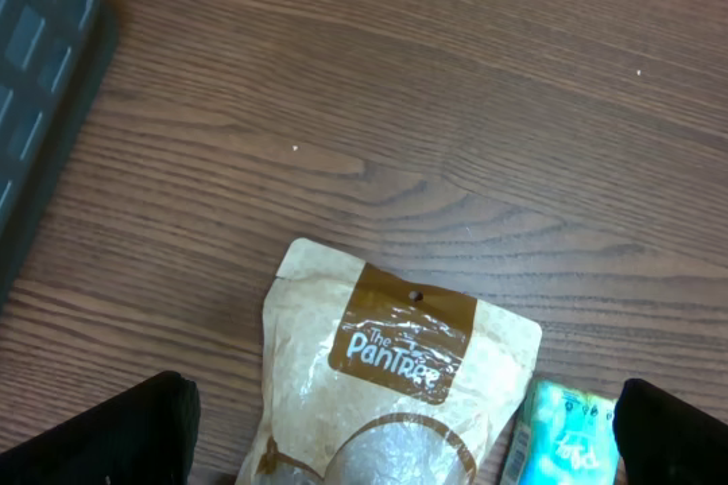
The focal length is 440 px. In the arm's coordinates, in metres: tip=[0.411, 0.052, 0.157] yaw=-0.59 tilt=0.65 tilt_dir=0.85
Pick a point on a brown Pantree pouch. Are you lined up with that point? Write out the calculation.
Brown Pantree pouch: at (399, 359)
Spot straight below the gripper: (374, 355)
Error right in the image: about 0.013 m
Error up in the image: about -0.002 m
Image right, in the arm's axes = (cos(yaw), sin(yaw)) = (cos(-0.59), sin(-0.59)) = (0.831, -0.556)
Image up, in the arm's axes = (-sin(yaw), cos(yaw)) = (0.556, 0.831)
Move = error right * image right + error up * image up = 0.013 * (0.831, -0.556) + (-0.002) * (0.556, 0.831) = (0.010, -0.009) m
Goal = tip + move = (0.411, 0.052) + (0.010, -0.009) = (0.421, 0.043) m
Distance to move = sqrt(0.010^2 + (-0.009)^2) = 0.013 m
Lined up (within 0.02 m)? 0.013 < 0.02, so yes
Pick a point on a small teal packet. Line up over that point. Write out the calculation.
Small teal packet: at (565, 453)
Spot straight below the gripper: (374, 355)
Error right in the image: about 0.102 m
Error up in the image: about -0.051 m
Image right, in the arm's axes = (cos(yaw), sin(yaw)) = (cos(-0.59), sin(-0.59)) = (0.831, -0.556)
Image up, in the arm's axes = (-sin(yaw), cos(yaw)) = (0.556, 0.831)
Move = error right * image right + error up * image up = 0.102 * (0.831, -0.556) + (-0.051) * (0.556, 0.831) = (0.056, -0.099) m
Goal = tip + move = (0.411, 0.052) + (0.056, -0.099) = (0.467, -0.047) m
Distance to move = sqrt(0.056^2 + (-0.099)^2) = 0.114 m
Lined up to begin with (within 0.02 m)? 0.114 >= 0.02, so no
